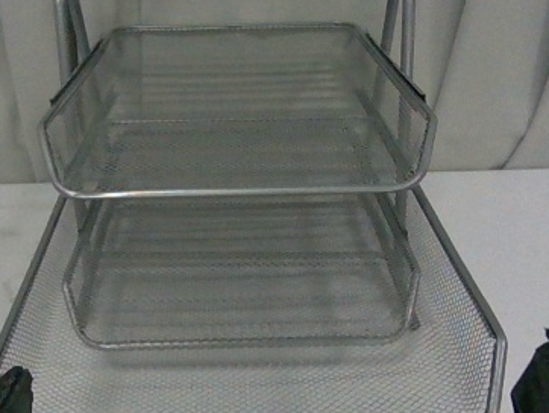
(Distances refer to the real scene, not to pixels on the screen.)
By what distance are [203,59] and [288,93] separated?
0.330ft

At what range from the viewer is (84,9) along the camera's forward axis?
604 millimetres

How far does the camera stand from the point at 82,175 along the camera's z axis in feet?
1.382

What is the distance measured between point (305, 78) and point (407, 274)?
0.997 ft

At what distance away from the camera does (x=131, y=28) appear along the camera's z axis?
2.034 ft

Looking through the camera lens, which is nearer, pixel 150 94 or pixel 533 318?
pixel 533 318

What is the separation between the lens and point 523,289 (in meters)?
0.575

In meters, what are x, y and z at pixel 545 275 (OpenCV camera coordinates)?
(0.252, 0.066, 0.593)

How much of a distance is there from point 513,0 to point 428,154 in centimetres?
35.2

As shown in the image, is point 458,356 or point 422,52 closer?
point 458,356

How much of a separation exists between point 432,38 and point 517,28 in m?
0.088

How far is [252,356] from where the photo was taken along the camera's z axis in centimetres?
47.2

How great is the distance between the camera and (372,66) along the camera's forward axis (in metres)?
0.670

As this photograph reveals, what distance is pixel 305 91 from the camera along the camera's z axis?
68.1 centimetres

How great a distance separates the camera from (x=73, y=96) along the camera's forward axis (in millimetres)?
431

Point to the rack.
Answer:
(235,243)

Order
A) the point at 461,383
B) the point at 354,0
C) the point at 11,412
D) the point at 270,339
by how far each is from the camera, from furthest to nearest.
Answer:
1. the point at 354,0
2. the point at 270,339
3. the point at 461,383
4. the point at 11,412

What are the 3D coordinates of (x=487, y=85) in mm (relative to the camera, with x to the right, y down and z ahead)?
(233, -133, 703)
